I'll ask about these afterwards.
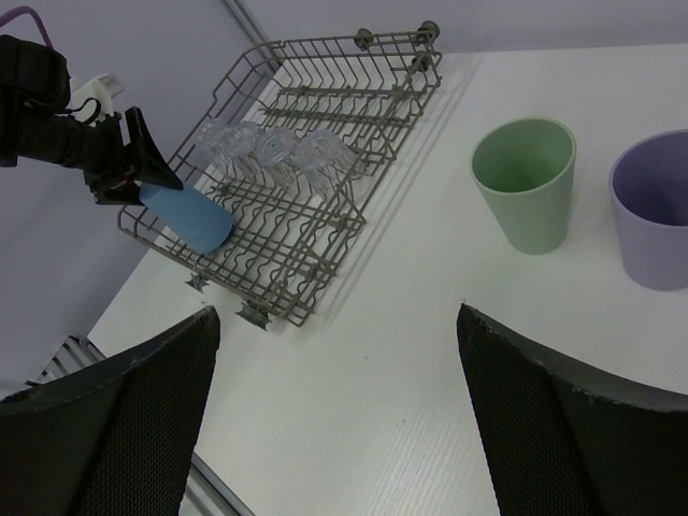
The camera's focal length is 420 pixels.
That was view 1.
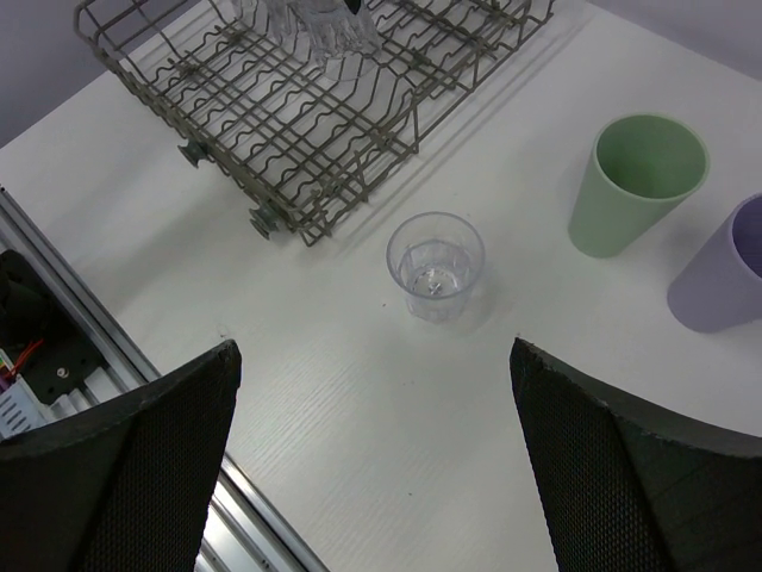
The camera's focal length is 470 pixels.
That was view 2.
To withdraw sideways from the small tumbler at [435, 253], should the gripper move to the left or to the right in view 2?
Left.

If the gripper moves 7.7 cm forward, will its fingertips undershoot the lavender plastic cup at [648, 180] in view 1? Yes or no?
Yes.

